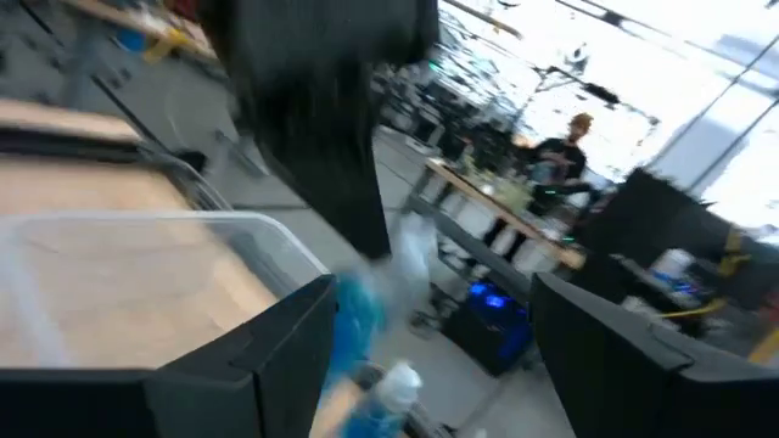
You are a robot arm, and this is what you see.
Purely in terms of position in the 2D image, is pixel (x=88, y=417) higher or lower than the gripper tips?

lower

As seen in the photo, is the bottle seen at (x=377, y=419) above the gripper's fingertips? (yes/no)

no

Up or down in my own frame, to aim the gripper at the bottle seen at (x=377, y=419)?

down

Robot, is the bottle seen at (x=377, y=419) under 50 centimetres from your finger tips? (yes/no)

yes

